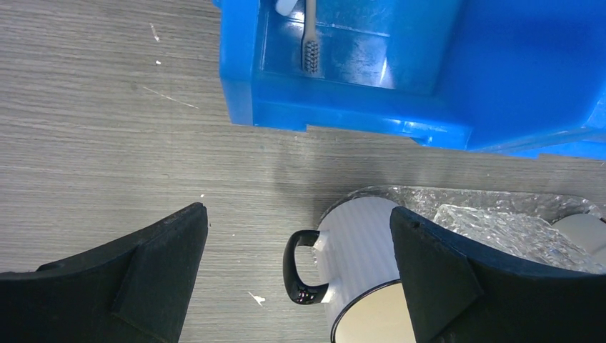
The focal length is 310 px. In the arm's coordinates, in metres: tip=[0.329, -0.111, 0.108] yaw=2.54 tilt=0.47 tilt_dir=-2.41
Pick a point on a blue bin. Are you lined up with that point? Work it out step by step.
Blue bin: at (472, 75)
Going straight down, the gripper lands at: (284, 146)
Error right in the picture ≈ 0.110 m
Error up in the picture ≈ 0.056 m
Picture right, in the arm's axes = (cos(yaw), sin(yaw)) = (cos(2.54), sin(2.54)) = (-0.824, 0.566)
Picture up, in the arm's axes = (-sin(yaw), cos(yaw)) = (-0.566, -0.824)
Move = error right × picture right + error up × picture up = 0.110 × (-0.824, 0.566) + 0.056 × (-0.566, -0.824) = (-0.122, 0.016) m
New position = tip + move = (0.329, -0.111) + (-0.122, 0.016) = (0.207, -0.095) m
Length of the move = √((-0.122)² + 0.016²) = 0.123 m
Lined up (within 0.02 m)? 0.123 ≥ 0.02, so no
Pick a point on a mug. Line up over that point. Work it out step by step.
Mug: at (360, 294)
Going straight down, the gripper lands at: (284, 146)
Error right in the picture ≈ 0.034 m
Error up in the picture ≈ -0.055 m
Picture right, in the arm's axes = (cos(yaw), sin(yaw)) = (cos(2.54), sin(2.54)) = (-0.824, 0.566)
Picture up, in the arm's axes = (-sin(yaw), cos(yaw)) = (-0.566, -0.824)
Move = error right × picture right + error up × picture up = 0.034 × (-0.824, 0.566) + (-0.055) × (-0.566, -0.824) = (0.003, 0.065) m
New position = tip + move = (0.329, -0.111) + (0.003, 0.065) = (0.332, -0.046) m
Length of the move = √(0.003² + 0.065²) = 0.065 m
Lined up before moving (within 0.02 m)? 0.065 ≥ 0.02, so no
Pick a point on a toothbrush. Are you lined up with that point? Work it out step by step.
Toothbrush: at (310, 56)
Going straight down, the gripper lands at: (284, 146)
Error right in the picture ≈ 0.016 m
Error up in the picture ≈ 0.065 m
Picture right, in the arm's axes = (cos(yaw), sin(yaw)) = (cos(2.54), sin(2.54)) = (-0.824, 0.566)
Picture up, in the arm's axes = (-sin(yaw), cos(yaw)) = (-0.566, -0.824)
Move = error right × picture right + error up × picture up = 0.016 × (-0.824, 0.566) + 0.065 × (-0.566, -0.824) = (-0.050, -0.045) m
New position = tip + move = (0.329, -0.111) + (-0.050, -0.045) = (0.279, -0.156) m
Length of the move = √((-0.050)² + (-0.045)²) = 0.067 m
Lined up (within 0.02 m)? 0.067 ≥ 0.02, so no
